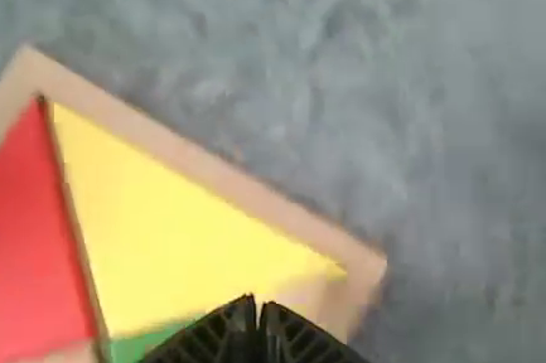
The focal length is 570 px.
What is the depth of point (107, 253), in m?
0.16
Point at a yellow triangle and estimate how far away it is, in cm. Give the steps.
Position in the image: (173, 235)
Endpoints: (110, 340), (199, 185)
Span in pixels = √((199 - 110)² + (340 - 185)²) = 179 px
Real span ≈ 4.9 cm
Distance from the camera = focal length × real span / span in pixels = 570 × 4.9 / 179 = 15.6 cm
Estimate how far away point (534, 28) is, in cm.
18.9
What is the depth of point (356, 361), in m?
0.10
